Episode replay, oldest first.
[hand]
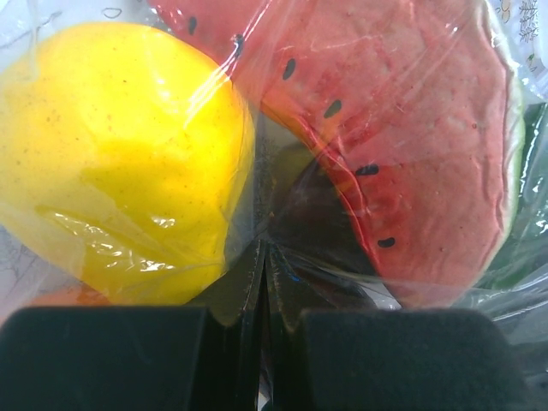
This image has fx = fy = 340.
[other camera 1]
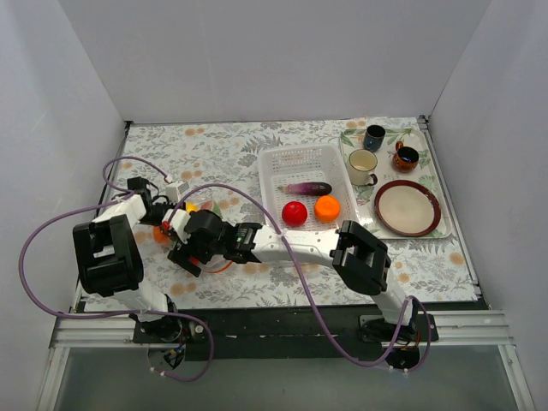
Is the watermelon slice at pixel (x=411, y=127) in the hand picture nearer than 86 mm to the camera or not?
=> no
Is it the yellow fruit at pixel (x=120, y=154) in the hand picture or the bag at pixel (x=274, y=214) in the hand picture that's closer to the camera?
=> the yellow fruit
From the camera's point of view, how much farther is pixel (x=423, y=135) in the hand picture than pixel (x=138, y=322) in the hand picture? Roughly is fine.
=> 126 mm
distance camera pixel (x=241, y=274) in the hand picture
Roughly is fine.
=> 102 mm
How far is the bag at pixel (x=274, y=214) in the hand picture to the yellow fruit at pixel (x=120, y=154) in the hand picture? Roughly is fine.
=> 79 mm
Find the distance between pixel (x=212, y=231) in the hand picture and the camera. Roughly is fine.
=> 114 mm
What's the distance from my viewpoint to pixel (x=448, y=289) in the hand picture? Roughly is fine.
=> 163 mm
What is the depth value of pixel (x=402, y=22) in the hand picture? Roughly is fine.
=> 159 mm
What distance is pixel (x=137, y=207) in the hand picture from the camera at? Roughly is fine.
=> 103 mm
